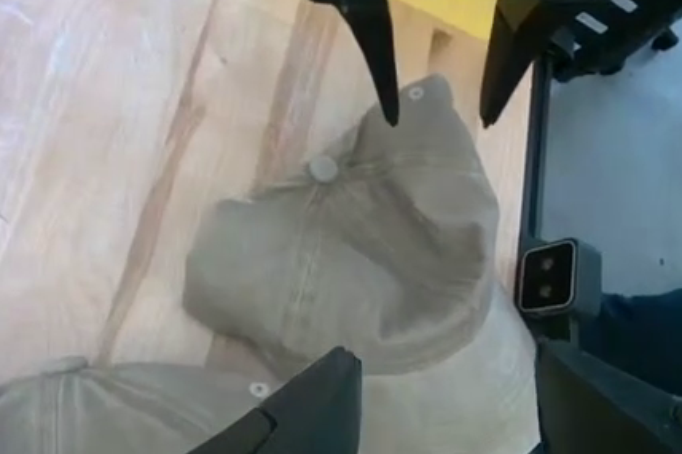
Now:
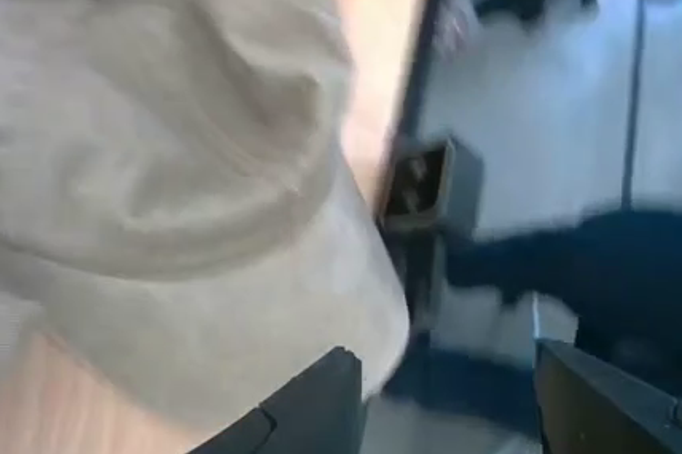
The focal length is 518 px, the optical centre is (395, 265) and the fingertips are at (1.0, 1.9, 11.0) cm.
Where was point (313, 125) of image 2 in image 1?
[483, 258]
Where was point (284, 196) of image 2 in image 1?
[470, 313]
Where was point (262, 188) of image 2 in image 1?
[457, 310]
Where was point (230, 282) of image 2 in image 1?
[433, 371]
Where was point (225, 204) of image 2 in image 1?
[434, 323]
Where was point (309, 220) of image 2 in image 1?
[482, 323]
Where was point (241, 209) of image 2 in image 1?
[445, 325]
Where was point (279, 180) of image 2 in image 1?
[467, 303]
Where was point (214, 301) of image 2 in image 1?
[424, 385]
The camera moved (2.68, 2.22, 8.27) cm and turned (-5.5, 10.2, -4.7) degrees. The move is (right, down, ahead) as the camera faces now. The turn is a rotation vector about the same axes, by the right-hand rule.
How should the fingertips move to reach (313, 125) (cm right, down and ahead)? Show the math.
Same point in image 1: (483, 258)
Lens distortion: small
Corrected for the turn = (483, 258) rotated by (5.5, -10.2, 4.7) degrees = (393, 212)
Disparity in y = 212 − 125 = 87 px
Pixels from centre = 212 − 265 = -53 px
Depth = (focal length × move down − pixels from centre × move ahead) ÷ disparity = (518 × 2.22 − (-53) × 8.27) ÷ 87 = (1149.96 − (-438.31)) ÷ 87 = 1588.27 ÷ 87 = 18.3 cm
Right of the camera = (x − centre x) × depth ÷ focal length = (313 − 395) × 18.3 ÷ 518 = -2.9 cm
Down from the camera = (y − centre y) × depth ÷ focal length = (125 − 265) × 18.3 ÷ 518 = -4.9 cm
Offset = (right, down, depth) − fingertips = (-2.9, -4.9, 18.3) − (1.0, 1.9, 11.0) = (-3.9, -6.8, 7.3) cm
Between the fingers? no
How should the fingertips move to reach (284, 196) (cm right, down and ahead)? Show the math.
Same point in image 1: (470, 313)
Lens distortion: small
Corrected for the turn = (470, 313) rotated by (5.5, -10.2, 4.7) degrees = (375, 265)
Disparity in x = 375 − 284 = 91 px
Pixels from centre = 375 − 395 = -20 px
Depth = (focal length × move right − pixels from centre × move ahead) ÷ disparity = (518 × 2.68 − (-20) × 8.27) ÷ 91 = (1388.24 − (-165.4)) ÷ 91 = 1553.64 ÷ 91 = 17.1 cm
Right of the camera = (x − centre x) × depth ÷ focal length = (284 − 395) × 17.1 ÷ 518 = -3.7 cm
Down from the camera = (y − centre y) × depth ÷ focal length = (196 − 265) × 17.1 ÷ 518 = -2.3 cm
Offset = (right, down, depth) − fingertips = (-3.7, -2.3, 17.1) − (1.0, 1.9, 11.0) = (-4.7, -4.2, 6.1) cm
Between the fingers? no
